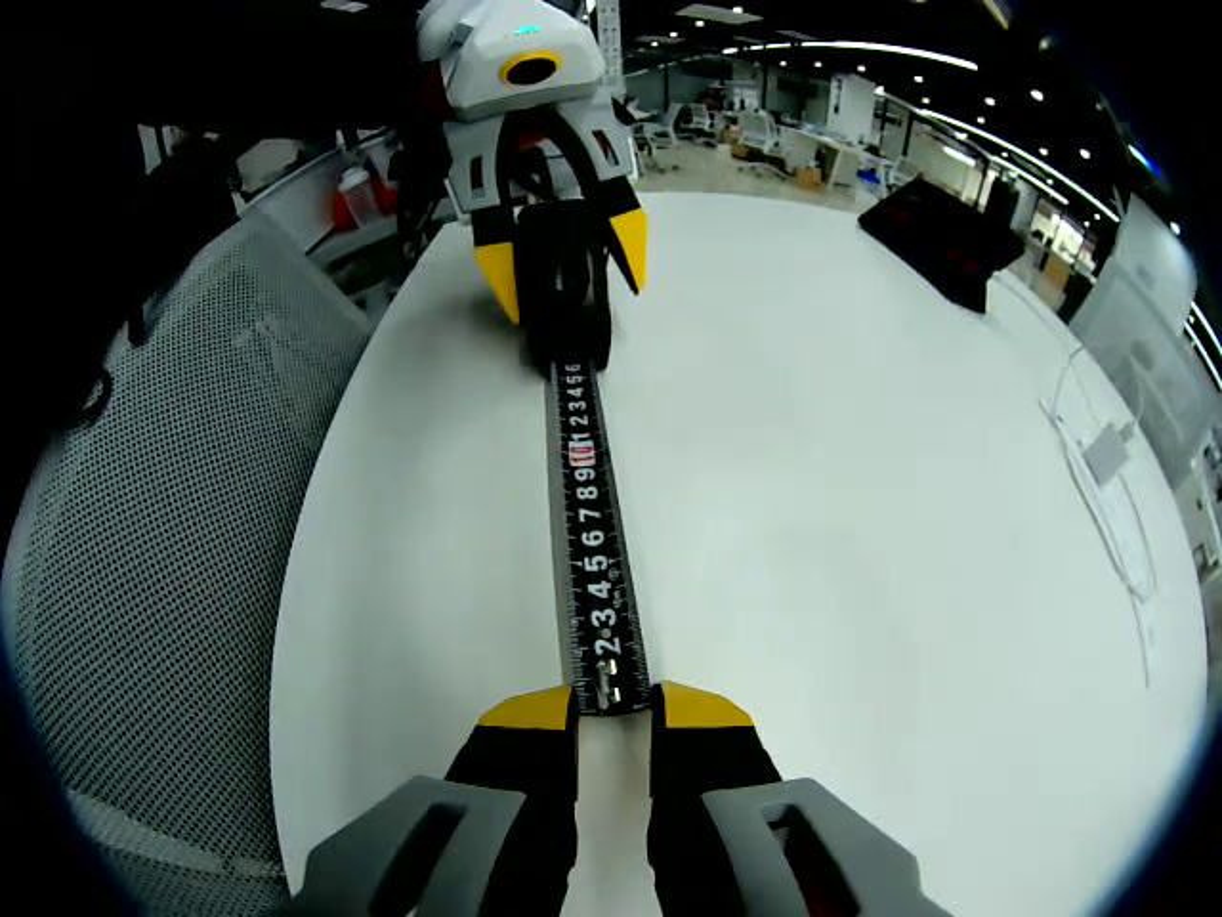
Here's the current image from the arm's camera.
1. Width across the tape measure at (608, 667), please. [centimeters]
Approx. 2.4 cm
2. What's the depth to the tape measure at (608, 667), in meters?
Approx. 0.118 m
